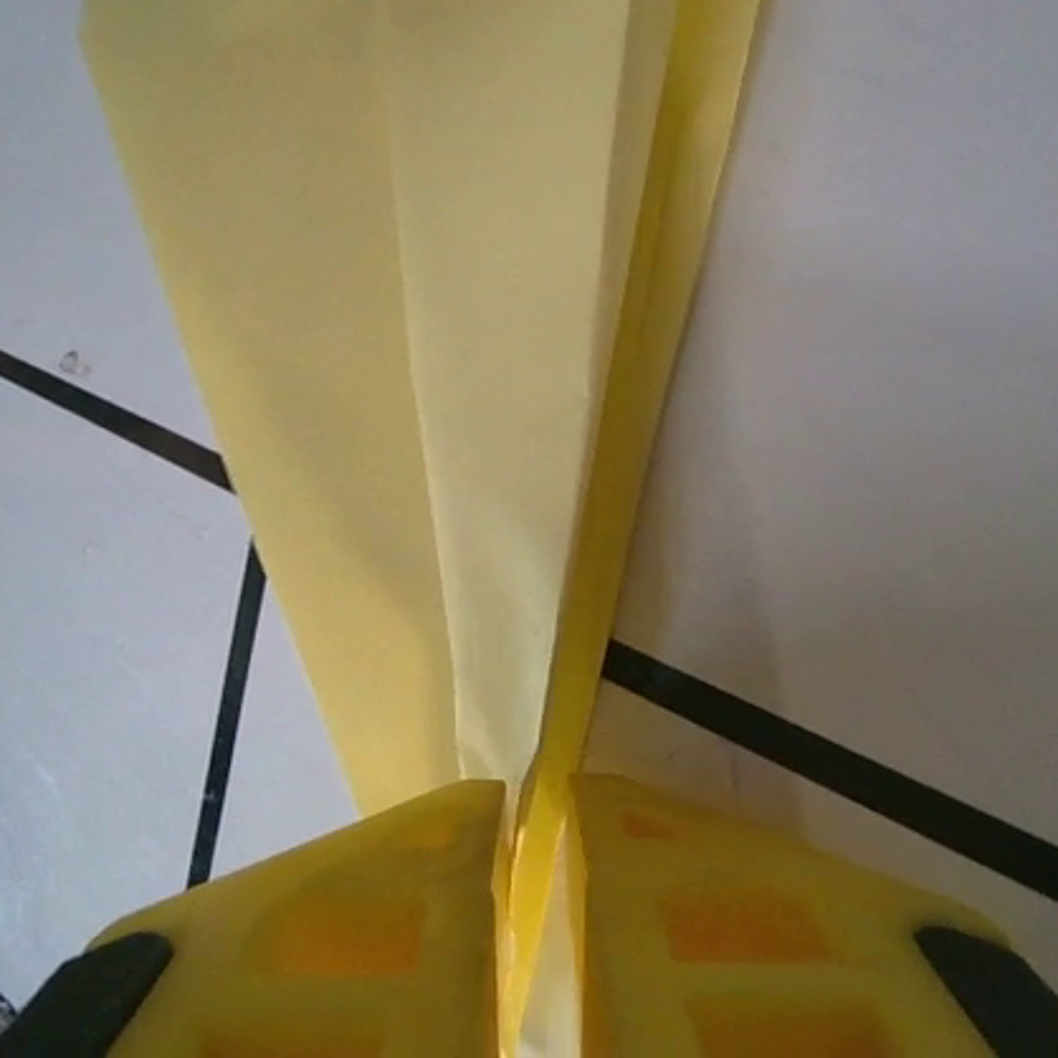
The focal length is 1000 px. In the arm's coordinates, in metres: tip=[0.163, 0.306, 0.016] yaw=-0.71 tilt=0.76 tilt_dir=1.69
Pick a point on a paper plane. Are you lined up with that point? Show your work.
Paper plane: pixel (464, 350)
Going straight down, the gripper lands at: (559, 818)
Offset right in the picture ≈ -0.009 m
Offset up in the picture ≈ 0.046 m
Picture right, in the arm's axes = (cos(yaw), sin(yaw)) = (cos(-0.71), sin(-0.71)) = (0.758, -0.652)
Picture up, in the arm's axes = (-sin(yaw), cos(yaw)) = (0.652, 0.758)
Move = offset right * picture right + offset up * picture up = -0.009 * (0.758, -0.652) + 0.046 * (0.652, 0.758) = (0.023, 0.041) m
New position = tip + move = (0.163, 0.306) + (0.023, 0.041) = (0.186, 0.347) m
Distance to move = sqrt(0.023^2 + 0.041^2) = 0.047 m
Lined up (within 0.02 m)? 0.047 >= 0.02, so no
